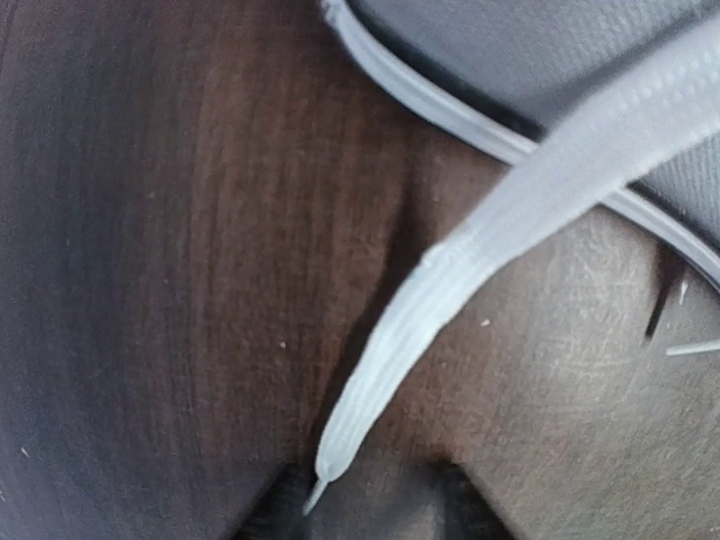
[request] Please tell me the depth of the spot at (369, 251) as seen from the camera. Give it in cm. Return JSON.
[reply] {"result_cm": 7.9}
[request] Can you estimate how far the spot at (577, 368) is from the spot at (586, 414) (cm)? Return JSON.
[reply] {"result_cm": 1.6}
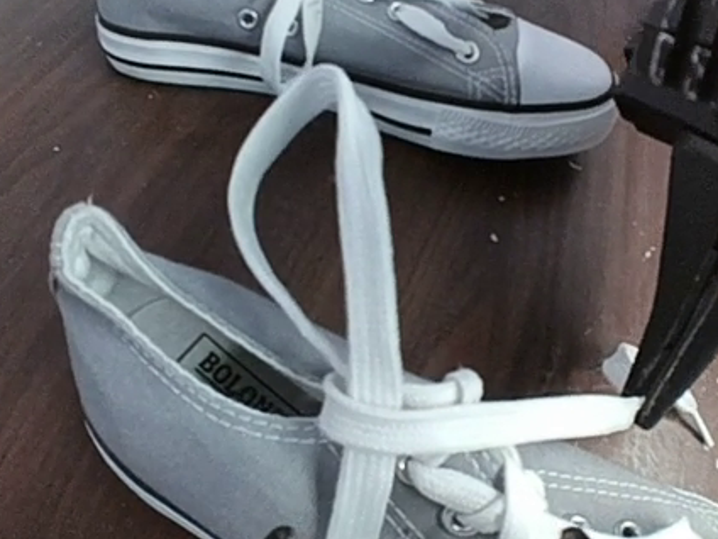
[request] Please tell me the depth of the spot at (437, 446) as seen from the camera. Give it in cm. Return JSON.
[reply] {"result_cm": 10.6}
[request] Can you estimate how far the spot at (703, 177) is from the spot at (276, 360) (cm)? Return JSON.
[reply] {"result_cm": 11.2}
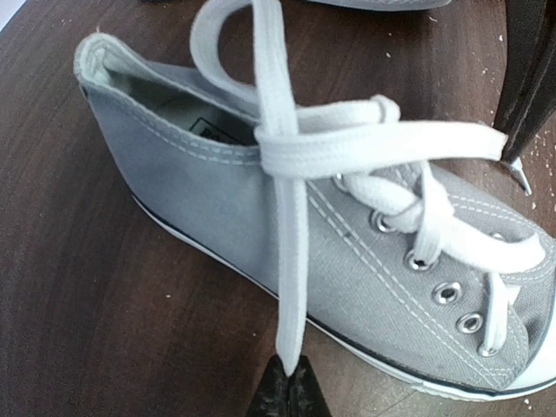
[request] Please tell me the depth of the spot at (374, 62) as seen from the camera. Give it in cm. Return JSON.
[reply] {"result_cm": 15.6}
[request] Can you estimate how far the spot at (408, 359) is from the spot at (379, 16) (cm)? Return JSON.
[reply] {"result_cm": 20.8}
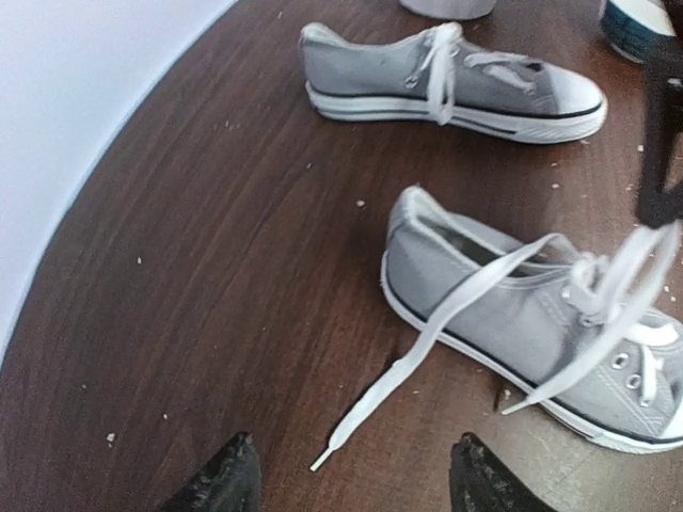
[request] Please tell me the depth of the spot at (321, 364) as seen from the camera. Give it in cm. Return JSON.
[reply] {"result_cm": 21.1}
[request] Can you estimate how far the spot at (653, 230) is from the spot at (321, 364) (cm)? Return JSON.
[reply] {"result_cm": 18.9}
